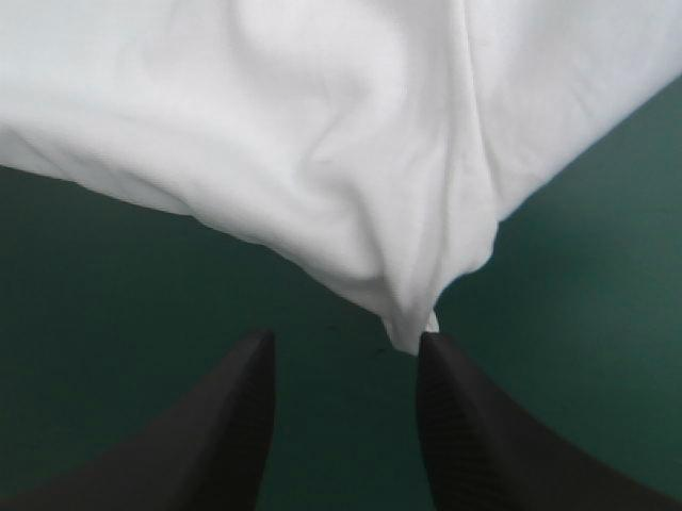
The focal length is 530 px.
1. Range to pixel (210, 264), in centimetres?
about 20.0 cm
2. More than 14 cm between the camera and pixel (310, 440)? Reply YES or NO.
YES
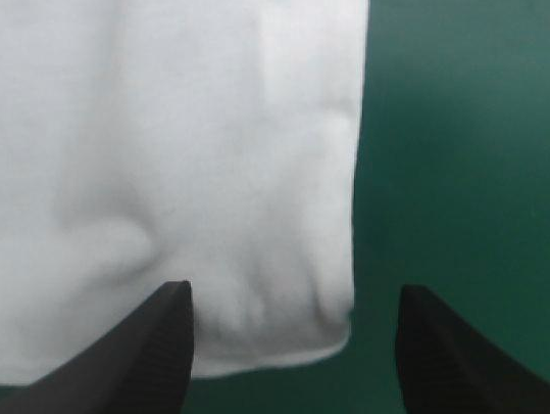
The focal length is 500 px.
3. Range to pixel (401, 235), in centimetres?
about 13.3 cm
4. More than 7 cm between the camera and pixel (90, 112)? Reply YES or NO.
YES
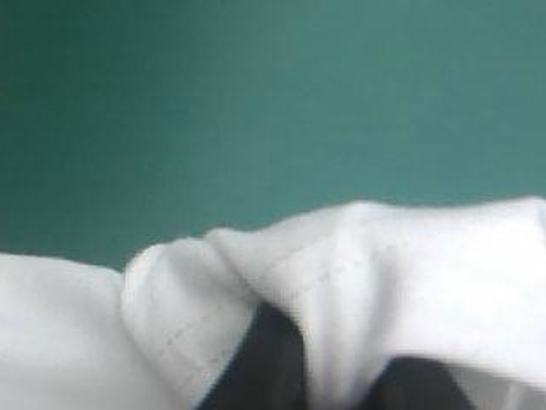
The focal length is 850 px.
5. Range to pixel (207, 6), in centimetres?
about 55.1 cm
6. More than 100 cm between the camera and pixel (524, 186)? Reply YES or NO.
NO
